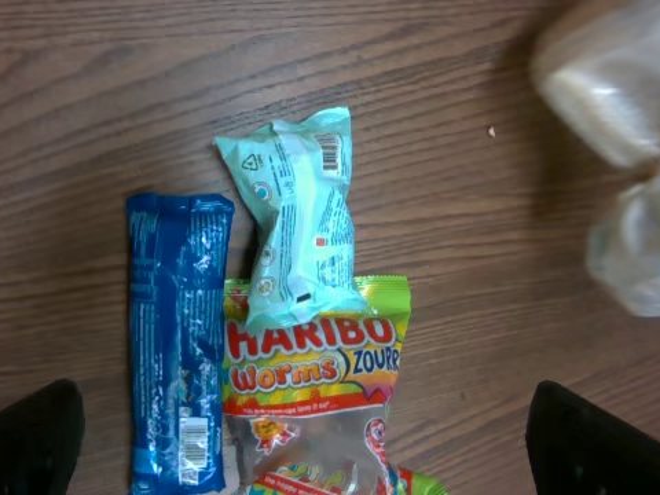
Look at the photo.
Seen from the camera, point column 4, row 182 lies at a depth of 23.8 cm.
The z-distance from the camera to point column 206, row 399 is 26.4 cm.
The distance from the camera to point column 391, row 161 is 30.6 cm.
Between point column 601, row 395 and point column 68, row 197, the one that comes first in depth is point column 68, row 197.
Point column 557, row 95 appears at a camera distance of 30.3 cm.
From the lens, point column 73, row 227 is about 25.2 cm away.
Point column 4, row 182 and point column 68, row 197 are 3.4 cm apart.
